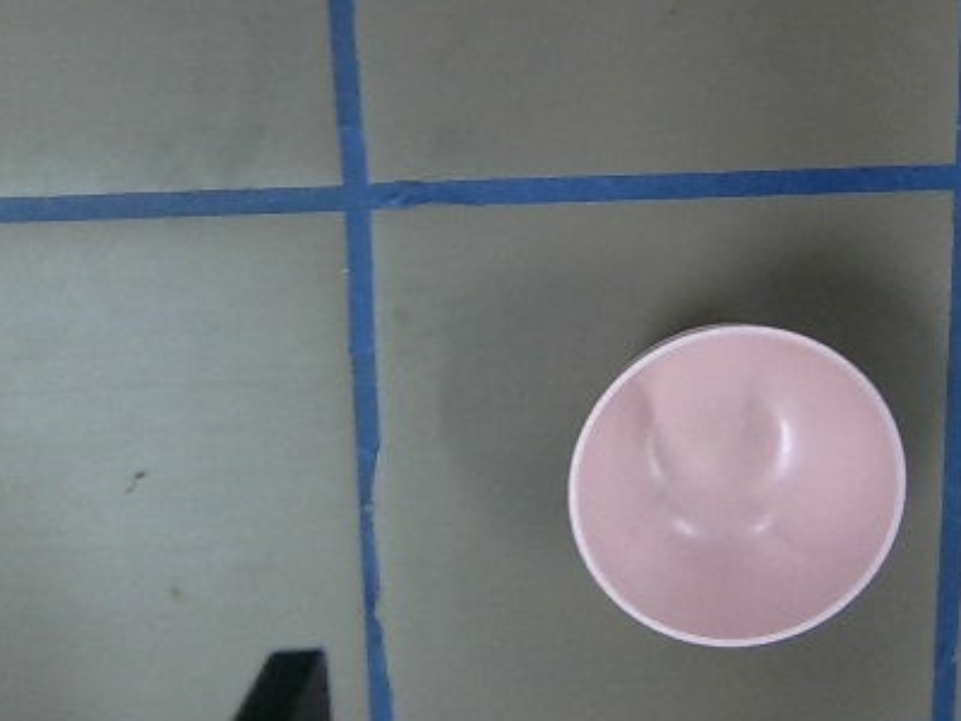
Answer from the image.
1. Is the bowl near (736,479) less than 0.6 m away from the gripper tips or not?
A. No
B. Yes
B
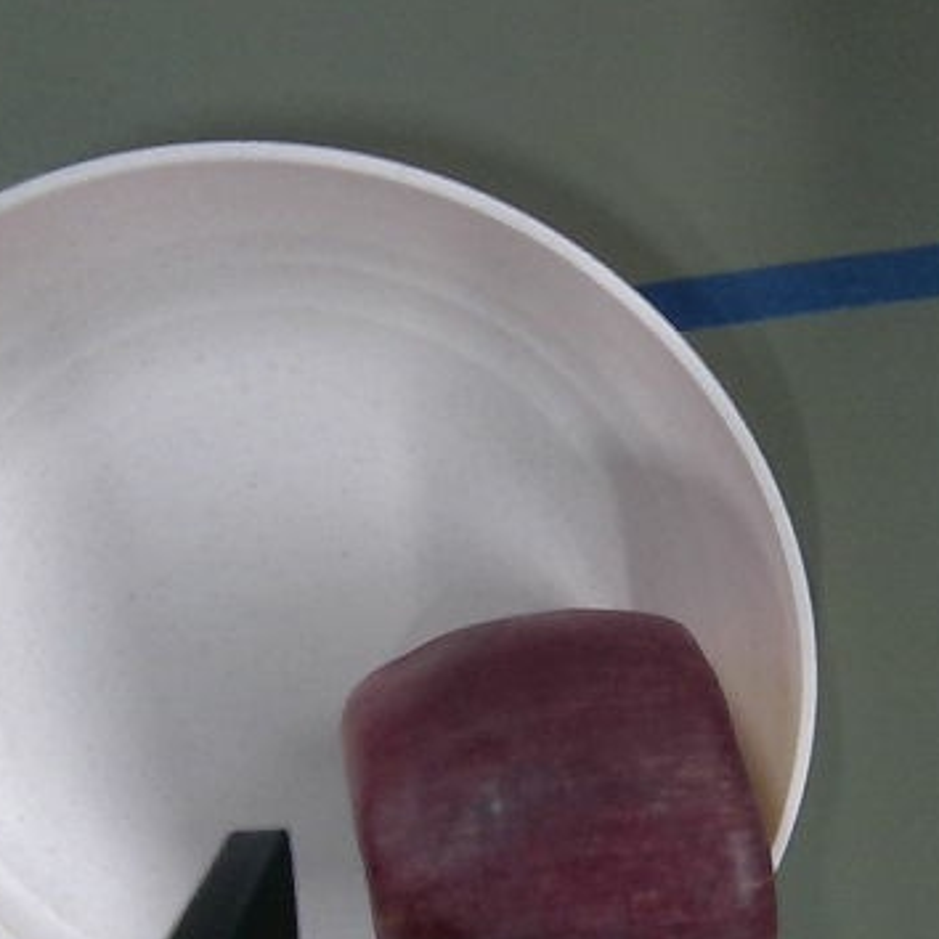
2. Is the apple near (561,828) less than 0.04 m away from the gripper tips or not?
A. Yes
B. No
A
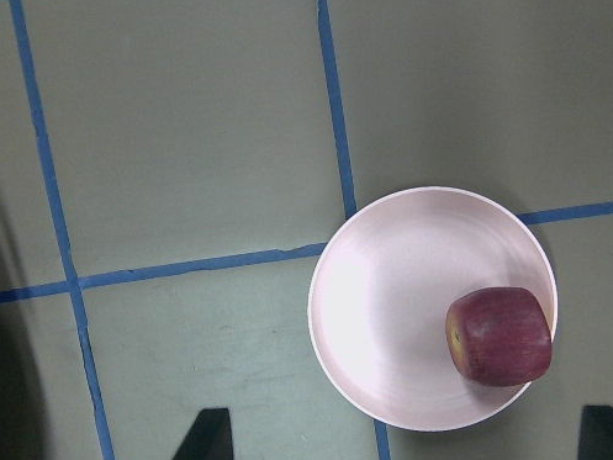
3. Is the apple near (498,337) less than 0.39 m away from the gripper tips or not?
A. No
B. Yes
B
